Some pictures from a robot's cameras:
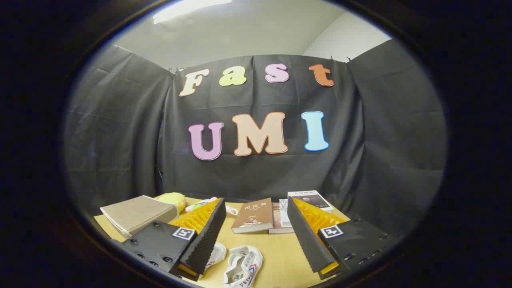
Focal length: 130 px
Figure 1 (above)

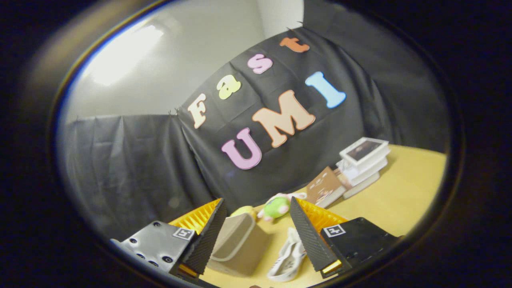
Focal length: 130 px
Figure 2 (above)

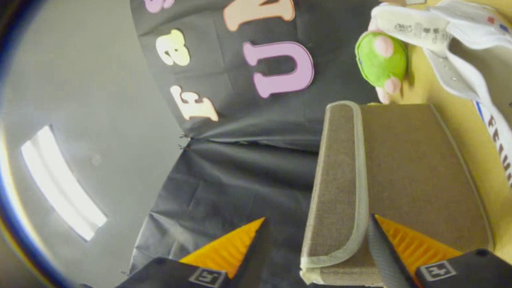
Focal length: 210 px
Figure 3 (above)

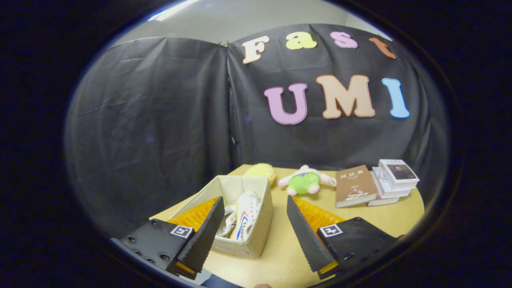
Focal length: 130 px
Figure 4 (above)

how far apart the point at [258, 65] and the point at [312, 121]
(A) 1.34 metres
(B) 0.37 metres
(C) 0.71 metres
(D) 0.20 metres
(C) 0.71 metres

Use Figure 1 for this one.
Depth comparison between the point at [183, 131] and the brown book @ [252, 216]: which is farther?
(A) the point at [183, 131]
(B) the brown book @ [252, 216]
(A) the point at [183, 131]

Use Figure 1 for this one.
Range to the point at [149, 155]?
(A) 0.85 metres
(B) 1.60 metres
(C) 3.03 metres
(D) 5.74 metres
(A) 0.85 metres

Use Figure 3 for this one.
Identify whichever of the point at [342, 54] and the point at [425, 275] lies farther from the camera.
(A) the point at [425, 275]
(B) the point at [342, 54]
(B) the point at [342, 54]

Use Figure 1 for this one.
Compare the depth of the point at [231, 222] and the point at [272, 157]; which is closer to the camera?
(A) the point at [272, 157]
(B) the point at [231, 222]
(B) the point at [231, 222]

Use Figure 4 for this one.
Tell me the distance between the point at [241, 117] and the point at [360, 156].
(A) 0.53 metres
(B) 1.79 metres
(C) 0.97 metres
(C) 0.97 metres

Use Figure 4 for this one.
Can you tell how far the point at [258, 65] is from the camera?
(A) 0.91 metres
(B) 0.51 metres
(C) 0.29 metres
(A) 0.91 metres

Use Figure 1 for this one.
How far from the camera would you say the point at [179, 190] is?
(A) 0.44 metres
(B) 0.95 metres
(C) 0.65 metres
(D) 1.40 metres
(B) 0.95 metres

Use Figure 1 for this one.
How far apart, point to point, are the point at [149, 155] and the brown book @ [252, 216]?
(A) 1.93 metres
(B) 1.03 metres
(B) 1.03 metres

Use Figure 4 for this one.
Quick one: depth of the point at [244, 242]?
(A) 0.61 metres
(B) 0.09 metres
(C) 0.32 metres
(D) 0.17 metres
(D) 0.17 metres

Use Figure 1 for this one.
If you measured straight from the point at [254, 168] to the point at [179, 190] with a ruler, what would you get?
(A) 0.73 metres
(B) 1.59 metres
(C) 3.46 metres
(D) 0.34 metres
(A) 0.73 metres

